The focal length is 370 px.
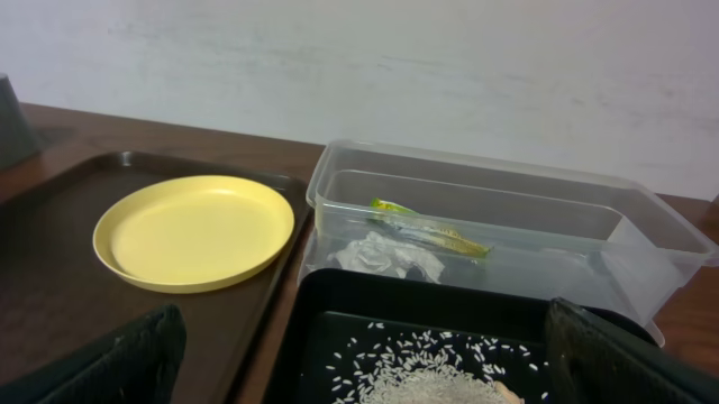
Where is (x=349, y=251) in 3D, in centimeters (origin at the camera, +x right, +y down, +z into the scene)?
(-0.6, 4.6, 32.9)

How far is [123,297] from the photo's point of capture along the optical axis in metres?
0.300

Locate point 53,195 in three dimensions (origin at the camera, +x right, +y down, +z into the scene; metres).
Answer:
(-0.342, -0.005, 0.408)

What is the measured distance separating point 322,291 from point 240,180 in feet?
0.678

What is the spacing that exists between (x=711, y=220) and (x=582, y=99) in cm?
26.3

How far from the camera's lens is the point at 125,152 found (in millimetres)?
480

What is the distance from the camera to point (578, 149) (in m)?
0.569

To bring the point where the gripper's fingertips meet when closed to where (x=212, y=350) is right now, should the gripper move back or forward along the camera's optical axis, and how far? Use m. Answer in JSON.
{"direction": "forward", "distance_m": 0.174}

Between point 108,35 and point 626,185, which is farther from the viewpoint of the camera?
point 108,35

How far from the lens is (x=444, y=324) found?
30.4cm

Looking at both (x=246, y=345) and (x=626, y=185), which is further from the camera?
(x=626, y=185)

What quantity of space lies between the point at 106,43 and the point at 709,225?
3.113 ft

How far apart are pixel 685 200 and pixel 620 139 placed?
161 millimetres

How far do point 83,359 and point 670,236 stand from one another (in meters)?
0.415

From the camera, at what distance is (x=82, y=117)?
611 mm

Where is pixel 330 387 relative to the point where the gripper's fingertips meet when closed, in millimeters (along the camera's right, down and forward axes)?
(-18, 97, 160)

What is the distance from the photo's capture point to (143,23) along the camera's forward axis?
0.546m

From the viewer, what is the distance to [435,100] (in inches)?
21.90

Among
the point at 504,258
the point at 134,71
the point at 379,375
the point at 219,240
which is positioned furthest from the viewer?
the point at 134,71

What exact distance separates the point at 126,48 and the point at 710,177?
3.092 ft

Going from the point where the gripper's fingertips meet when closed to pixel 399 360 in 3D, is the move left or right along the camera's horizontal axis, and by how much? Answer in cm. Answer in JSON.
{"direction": "right", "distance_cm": 3.3}

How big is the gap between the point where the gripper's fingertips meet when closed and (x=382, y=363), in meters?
0.201

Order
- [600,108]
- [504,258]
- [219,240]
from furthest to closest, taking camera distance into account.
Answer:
[600,108] > [219,240] > [504,258]

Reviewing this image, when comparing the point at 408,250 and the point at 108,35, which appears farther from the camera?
the point at 108,35

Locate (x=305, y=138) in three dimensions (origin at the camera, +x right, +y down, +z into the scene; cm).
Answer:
(-8.6, -10.4, 61.1)

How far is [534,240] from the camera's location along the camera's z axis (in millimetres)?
297

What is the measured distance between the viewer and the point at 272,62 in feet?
1.819
